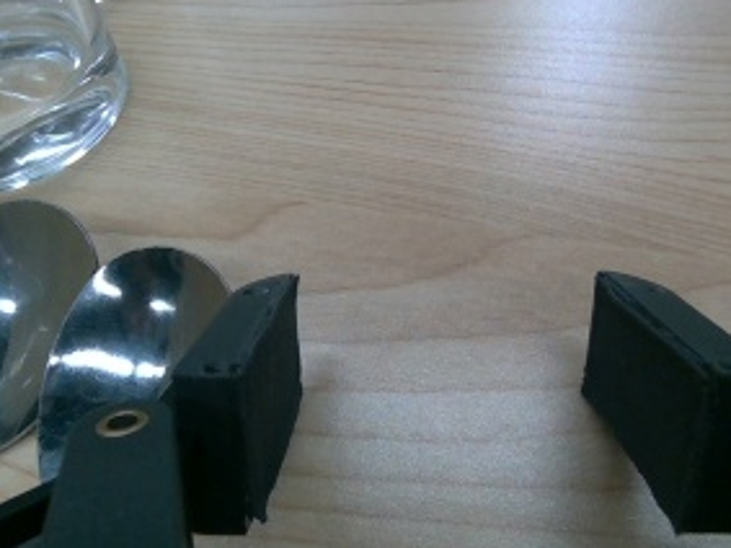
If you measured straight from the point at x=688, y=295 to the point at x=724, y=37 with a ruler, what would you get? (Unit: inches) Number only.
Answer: 3.5
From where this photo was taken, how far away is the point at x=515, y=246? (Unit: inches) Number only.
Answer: 4.9
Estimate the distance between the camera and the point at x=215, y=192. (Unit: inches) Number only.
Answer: 5.5
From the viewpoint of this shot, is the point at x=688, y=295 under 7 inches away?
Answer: yes
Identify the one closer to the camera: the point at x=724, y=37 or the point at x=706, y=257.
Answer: point at x=706, y=257
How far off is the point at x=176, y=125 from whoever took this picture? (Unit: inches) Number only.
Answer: 6.1
